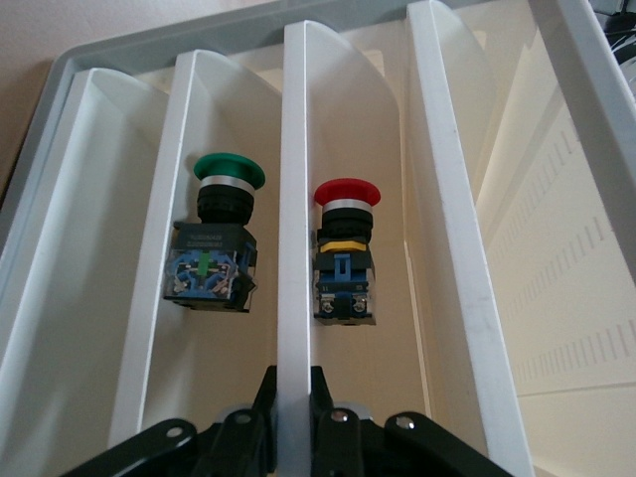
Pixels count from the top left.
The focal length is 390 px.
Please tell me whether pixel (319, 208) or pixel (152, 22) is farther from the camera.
pixel (152, 22)

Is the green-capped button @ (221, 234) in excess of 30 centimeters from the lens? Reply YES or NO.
NO

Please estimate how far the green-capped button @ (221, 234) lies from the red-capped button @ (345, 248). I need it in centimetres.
6.1

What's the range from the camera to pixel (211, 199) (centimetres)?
19.2

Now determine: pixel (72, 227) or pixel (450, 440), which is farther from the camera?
pixel (72, 227)

